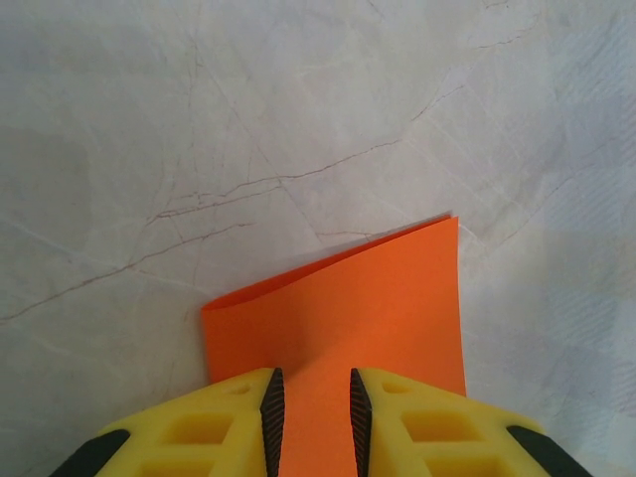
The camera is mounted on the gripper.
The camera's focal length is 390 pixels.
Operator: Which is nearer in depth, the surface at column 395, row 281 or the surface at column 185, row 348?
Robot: The surface at column 185, row 348.
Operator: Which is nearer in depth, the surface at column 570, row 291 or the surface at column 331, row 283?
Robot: The surface at column 331, row 283.
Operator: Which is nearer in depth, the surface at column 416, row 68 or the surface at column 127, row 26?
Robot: The surface at column 127, row 26.
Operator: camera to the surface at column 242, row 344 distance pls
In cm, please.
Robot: Approx. 8.8 cm.
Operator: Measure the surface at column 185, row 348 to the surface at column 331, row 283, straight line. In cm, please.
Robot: Approx. 4.0 cm.
